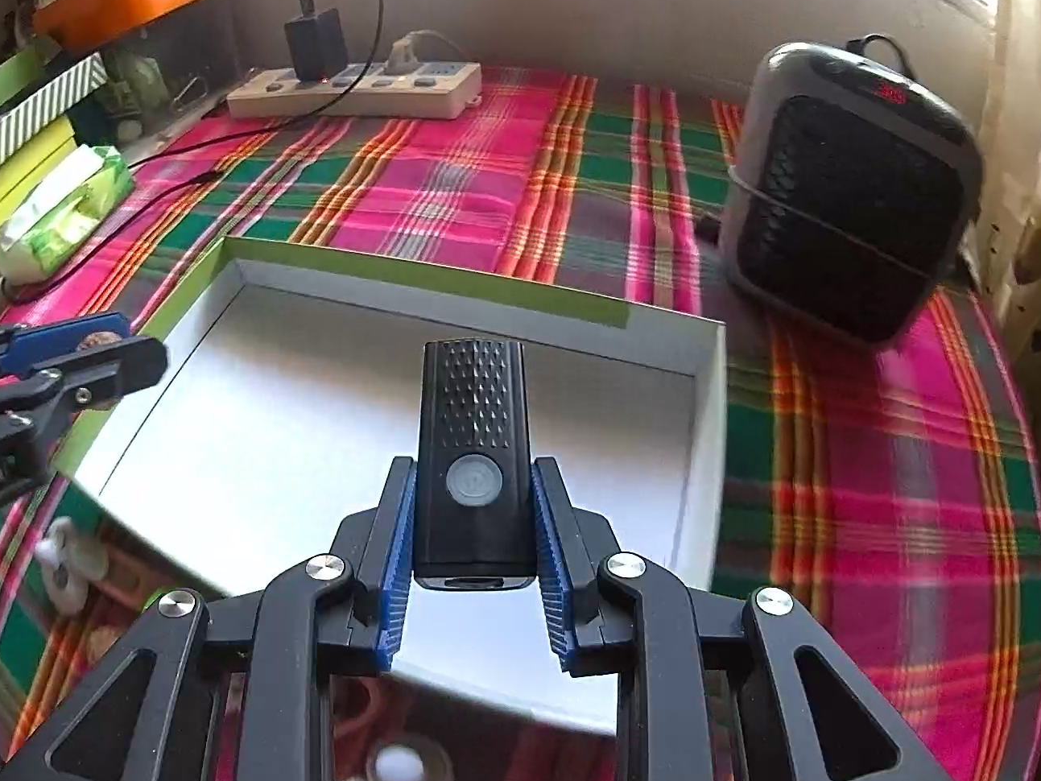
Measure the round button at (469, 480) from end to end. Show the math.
Physical size: about 1.3 cm
Edge pixels: (446, 480), (502, 480)
Size in pixels = 502 - 446 = 56 px
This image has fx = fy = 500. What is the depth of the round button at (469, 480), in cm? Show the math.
Depth = focal length * physical size / size in pixels = 500 * 1.3 / 56 = 11.6 cm
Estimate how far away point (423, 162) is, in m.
0.324
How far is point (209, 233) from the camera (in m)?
0.296
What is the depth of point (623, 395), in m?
0.195
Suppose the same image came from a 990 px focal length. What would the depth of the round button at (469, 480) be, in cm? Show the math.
Depth = focal length * physical size / size in pixels = 990 * 1.3 / 56 = 23.0 cm
